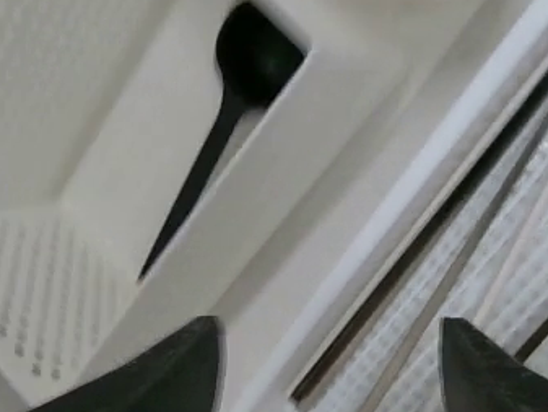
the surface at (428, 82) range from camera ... 11 inches
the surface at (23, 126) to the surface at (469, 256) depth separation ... 2 inches
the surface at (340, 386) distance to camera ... 12 inches
